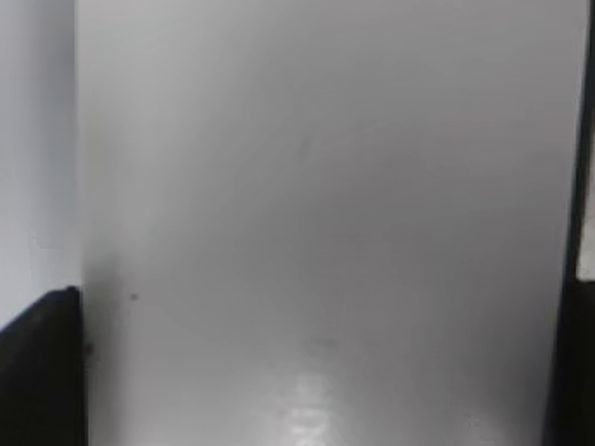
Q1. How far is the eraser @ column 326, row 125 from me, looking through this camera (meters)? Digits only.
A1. 0.104

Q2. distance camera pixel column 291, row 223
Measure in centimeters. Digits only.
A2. 10.7

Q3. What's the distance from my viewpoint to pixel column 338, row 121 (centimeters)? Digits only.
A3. 10.3

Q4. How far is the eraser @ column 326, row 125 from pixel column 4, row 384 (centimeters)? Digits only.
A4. 4.6

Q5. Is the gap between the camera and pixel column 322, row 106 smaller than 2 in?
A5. no

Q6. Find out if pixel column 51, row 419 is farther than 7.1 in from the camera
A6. no

